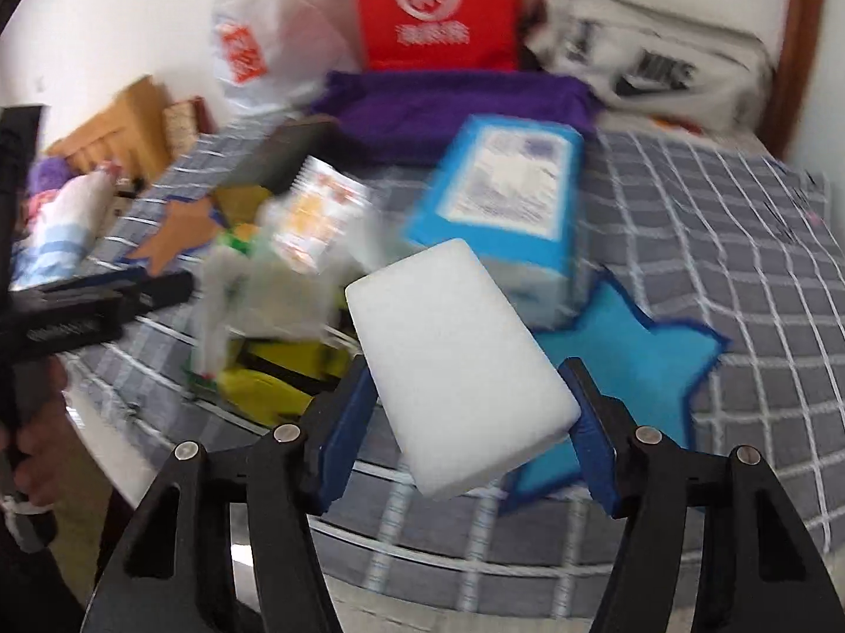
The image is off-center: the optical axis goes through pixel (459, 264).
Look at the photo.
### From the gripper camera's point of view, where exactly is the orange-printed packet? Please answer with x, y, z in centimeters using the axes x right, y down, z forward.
(-8.1, -4.0, 19.1)

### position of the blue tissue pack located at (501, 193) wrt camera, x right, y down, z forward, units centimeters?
(1.9, -4.5, 20.6)

